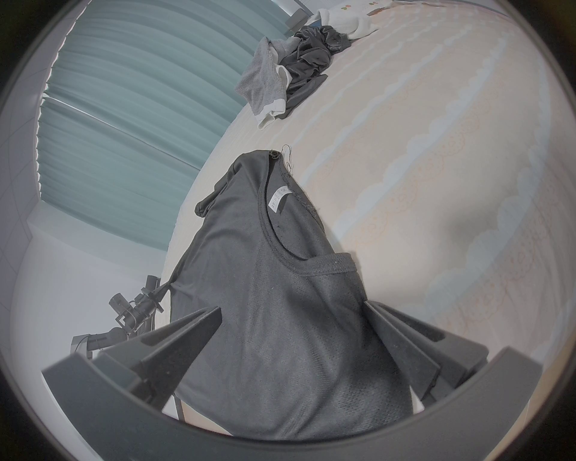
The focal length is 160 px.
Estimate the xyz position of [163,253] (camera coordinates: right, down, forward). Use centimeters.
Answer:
(-202.0, 38.1, 210.7)

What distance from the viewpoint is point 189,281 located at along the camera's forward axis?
31.5 cm

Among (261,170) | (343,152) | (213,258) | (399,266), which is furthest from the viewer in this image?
(213,258)

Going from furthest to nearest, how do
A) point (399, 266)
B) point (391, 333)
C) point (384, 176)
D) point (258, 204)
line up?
1. point (258, 204)
2. point (384, 176)
3. point (399, 266)
4. point (391, 333)

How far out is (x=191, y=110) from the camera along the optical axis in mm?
1047

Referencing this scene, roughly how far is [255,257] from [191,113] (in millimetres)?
1646

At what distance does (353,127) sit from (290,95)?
0.196 metres

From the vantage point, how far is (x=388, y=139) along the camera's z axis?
104mm

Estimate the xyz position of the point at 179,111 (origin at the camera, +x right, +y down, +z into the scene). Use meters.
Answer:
(-0.978, -1.075, 1.007)

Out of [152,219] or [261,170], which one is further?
[152,219]

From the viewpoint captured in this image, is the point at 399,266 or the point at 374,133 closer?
the point at 399,266

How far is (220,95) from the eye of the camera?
103.8cm

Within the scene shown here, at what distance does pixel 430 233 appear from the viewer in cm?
6.9

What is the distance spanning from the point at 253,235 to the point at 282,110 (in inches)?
9.58

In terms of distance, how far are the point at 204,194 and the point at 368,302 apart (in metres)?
0.629

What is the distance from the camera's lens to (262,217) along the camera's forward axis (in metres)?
0.166

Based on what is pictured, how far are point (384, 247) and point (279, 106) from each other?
0.993 feet

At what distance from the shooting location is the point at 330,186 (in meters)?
0.134

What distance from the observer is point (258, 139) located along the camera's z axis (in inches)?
12.82

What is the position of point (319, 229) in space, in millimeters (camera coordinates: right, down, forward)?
(26, 0, 121)

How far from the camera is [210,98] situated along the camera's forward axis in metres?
1.028

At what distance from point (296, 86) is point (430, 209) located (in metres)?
0.315

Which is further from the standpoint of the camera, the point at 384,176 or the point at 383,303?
the point at 384,176
